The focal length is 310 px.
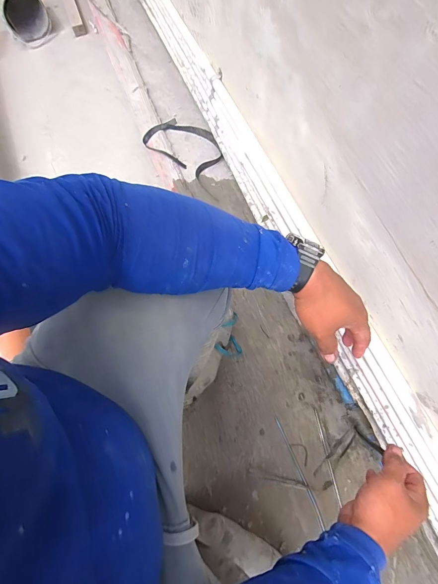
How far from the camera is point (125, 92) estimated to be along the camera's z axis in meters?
1.156

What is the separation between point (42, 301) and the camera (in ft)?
0.806

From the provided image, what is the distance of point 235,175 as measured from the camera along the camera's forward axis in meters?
0.948

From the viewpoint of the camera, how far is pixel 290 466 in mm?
723

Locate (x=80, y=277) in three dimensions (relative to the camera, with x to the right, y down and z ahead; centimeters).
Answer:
(-11.6, -1.2, 26.1)

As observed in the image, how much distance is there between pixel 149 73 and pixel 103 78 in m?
0.175

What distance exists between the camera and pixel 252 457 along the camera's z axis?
735 millimetres

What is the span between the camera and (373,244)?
0.495 m

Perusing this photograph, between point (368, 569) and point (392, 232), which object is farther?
point (392, 232)

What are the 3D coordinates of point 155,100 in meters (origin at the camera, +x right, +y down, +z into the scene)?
(-0.239, -0.726, 1.178)

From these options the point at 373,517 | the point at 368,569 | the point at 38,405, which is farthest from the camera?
the point at 373,517

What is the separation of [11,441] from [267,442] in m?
0.664

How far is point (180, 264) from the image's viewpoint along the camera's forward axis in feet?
1.028

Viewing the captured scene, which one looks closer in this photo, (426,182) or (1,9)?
(426,182)

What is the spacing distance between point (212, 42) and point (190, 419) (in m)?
0.990

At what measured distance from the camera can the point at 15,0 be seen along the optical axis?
3.791 ft

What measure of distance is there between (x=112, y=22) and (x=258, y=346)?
136.1cm

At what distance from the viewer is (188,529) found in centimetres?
37.1

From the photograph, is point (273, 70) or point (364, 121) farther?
point (273, 70)

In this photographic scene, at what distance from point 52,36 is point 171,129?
2.267 ft

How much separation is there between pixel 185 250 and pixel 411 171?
0.290m

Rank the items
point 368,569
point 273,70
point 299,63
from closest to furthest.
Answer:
point 368,569 → point 299,63 → point 273,70

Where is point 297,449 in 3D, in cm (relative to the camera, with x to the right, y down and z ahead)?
(18.4, 37.0, 73.2)
